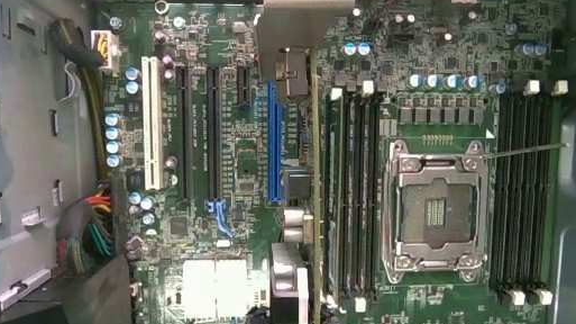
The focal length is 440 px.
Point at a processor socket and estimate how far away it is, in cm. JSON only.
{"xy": [435, 192], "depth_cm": 31.3}
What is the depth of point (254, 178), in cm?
30.8
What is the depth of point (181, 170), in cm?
30.3
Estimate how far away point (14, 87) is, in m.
0.200
